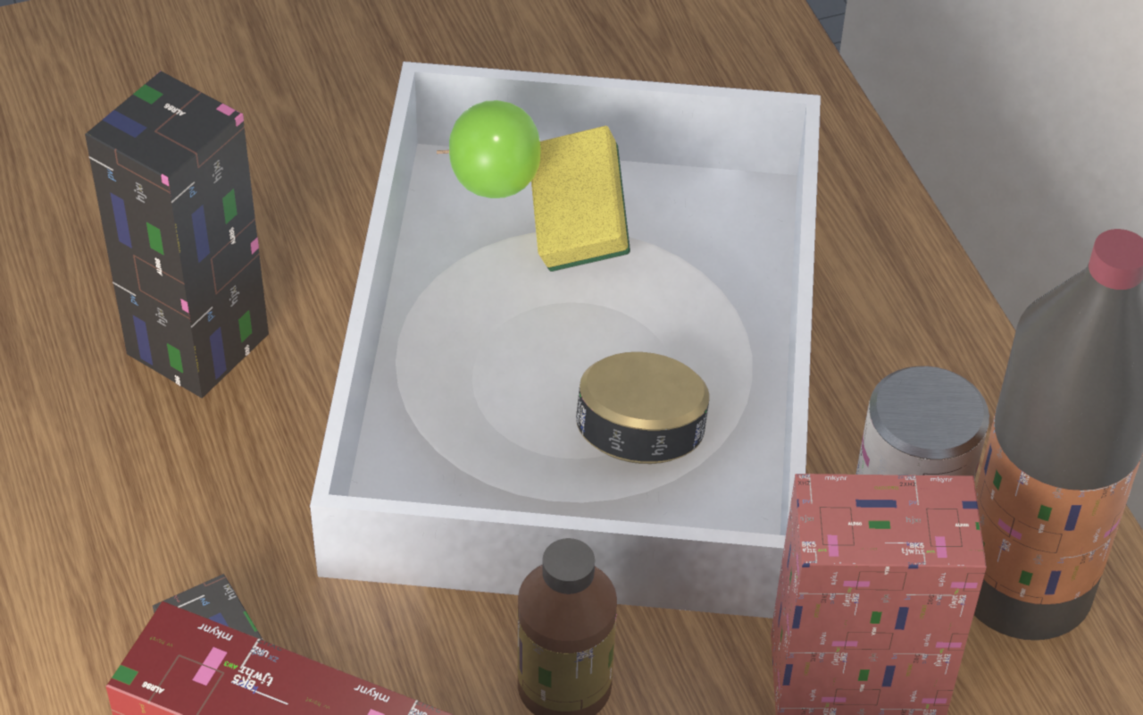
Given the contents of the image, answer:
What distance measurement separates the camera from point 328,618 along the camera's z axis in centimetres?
146.8

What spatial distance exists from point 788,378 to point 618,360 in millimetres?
125

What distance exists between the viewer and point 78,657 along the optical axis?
56.94 inches

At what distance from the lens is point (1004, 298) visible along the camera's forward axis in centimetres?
201.2

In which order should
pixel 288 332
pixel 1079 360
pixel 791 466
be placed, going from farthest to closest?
pixel 288 332
pixel 791 466
pixel 1079 360

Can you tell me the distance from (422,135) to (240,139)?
0.280 meters

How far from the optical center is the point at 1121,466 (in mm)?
1343

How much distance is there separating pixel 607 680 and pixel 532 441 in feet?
0.667

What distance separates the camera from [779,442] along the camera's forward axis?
1563 mm

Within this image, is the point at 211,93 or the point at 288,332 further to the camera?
the point at 211,93

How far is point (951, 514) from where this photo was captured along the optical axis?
4.344 feet

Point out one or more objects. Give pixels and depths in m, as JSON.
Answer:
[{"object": "can", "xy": [642, 407], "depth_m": 1.504}, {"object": "bottle", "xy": [1063, 446], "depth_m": 1.324}]

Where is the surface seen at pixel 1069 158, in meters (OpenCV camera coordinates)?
(0.388, -0.155, 1.832)

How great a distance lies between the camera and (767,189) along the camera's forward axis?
1715 mm

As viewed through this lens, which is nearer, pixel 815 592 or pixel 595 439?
pixel 815 592

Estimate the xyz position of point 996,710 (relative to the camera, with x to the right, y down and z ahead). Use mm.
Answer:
(259, 216, 1435)

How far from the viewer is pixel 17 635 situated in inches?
57.30

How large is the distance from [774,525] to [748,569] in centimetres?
8.6
